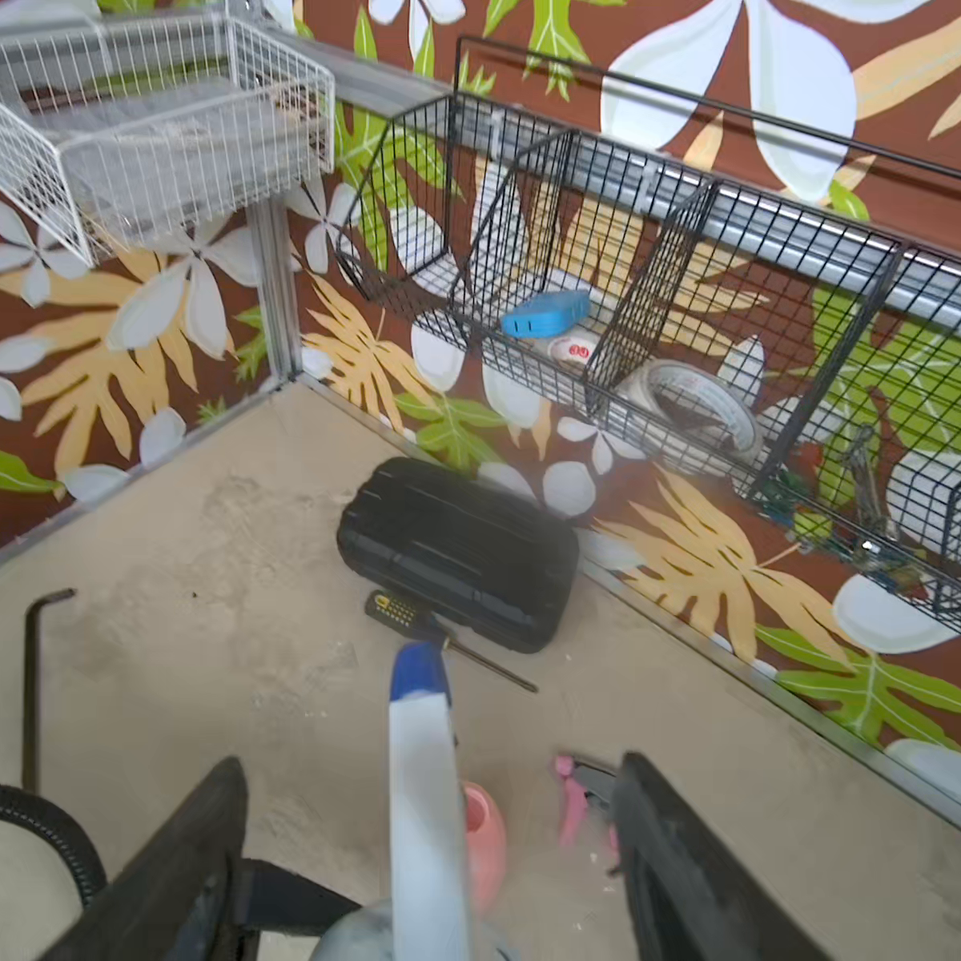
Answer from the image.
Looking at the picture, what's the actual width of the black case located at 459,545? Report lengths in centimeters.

14.2 cm

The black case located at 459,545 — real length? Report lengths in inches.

9.6 in

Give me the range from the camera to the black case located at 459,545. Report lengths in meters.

0.562 m

